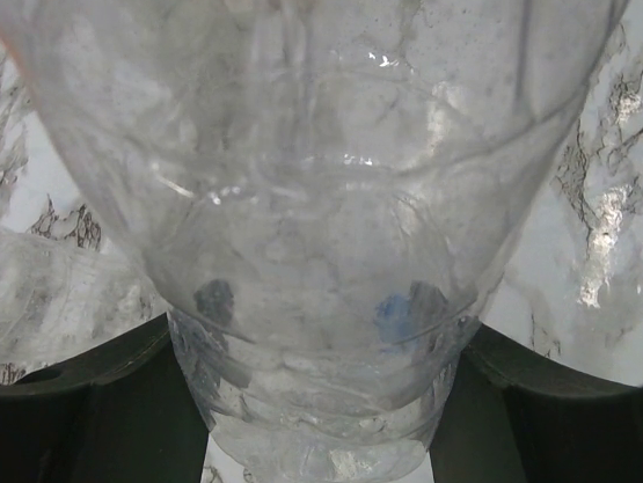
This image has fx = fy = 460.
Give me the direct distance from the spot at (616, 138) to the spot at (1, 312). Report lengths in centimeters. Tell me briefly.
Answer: The distance separating the spot at (616, 138) and the spot at (1, 312) is roughly 32.1 cm.
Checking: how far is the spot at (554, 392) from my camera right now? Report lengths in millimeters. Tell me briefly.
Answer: The spot at (554, 392) has a depth from the camera of 60 mm.
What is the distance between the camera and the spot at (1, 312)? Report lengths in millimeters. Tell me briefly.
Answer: The range from the camera to the spot at (1, 312) is 199 mm.
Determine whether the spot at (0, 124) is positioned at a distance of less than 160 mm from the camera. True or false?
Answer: false
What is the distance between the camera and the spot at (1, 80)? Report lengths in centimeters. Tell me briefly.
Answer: The estimated depth of the spot at (1, 80) from the camera is 38.5 cm.
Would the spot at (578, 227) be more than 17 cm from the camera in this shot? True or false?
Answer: true
